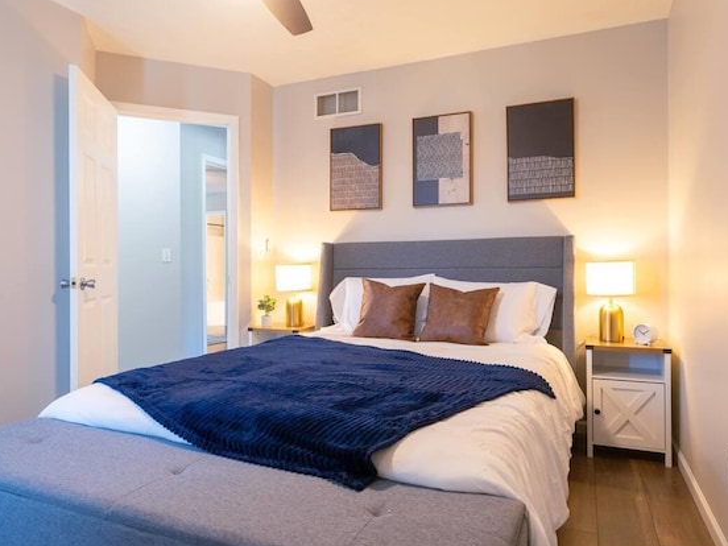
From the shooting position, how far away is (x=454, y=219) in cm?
343

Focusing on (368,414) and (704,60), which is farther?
(704,60)

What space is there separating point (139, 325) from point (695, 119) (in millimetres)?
4317

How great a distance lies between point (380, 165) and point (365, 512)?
2939 millimetres

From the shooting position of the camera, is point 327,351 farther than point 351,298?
No

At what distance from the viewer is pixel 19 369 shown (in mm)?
2618

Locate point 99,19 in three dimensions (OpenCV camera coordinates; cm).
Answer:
(-160, -153, 297)

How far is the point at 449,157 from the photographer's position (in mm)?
3428

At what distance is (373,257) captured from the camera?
3575mm

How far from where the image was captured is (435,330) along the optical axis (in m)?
2.81

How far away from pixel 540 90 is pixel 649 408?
206 cm

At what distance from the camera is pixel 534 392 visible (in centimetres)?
180

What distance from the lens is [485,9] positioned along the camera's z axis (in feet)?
9.23

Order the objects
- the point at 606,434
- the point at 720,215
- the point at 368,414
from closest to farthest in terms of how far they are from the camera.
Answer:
the point at 368,414 < the point at 720,215 < the point at 606,434

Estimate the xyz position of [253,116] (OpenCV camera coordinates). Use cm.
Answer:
(-86, -122, 382)

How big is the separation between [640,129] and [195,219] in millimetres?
3727

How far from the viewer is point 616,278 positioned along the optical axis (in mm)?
2773

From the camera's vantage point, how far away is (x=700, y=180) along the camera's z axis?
2.12 meters

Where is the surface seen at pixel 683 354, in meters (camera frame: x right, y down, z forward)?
(1.65, 0.42, 2.48)

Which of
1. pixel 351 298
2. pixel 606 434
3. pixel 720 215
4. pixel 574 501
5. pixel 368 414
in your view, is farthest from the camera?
pixel 351 298

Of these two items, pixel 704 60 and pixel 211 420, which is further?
pixel 704 60

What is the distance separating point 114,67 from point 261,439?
319 centimetres

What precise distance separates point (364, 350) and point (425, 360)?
1.30 feet
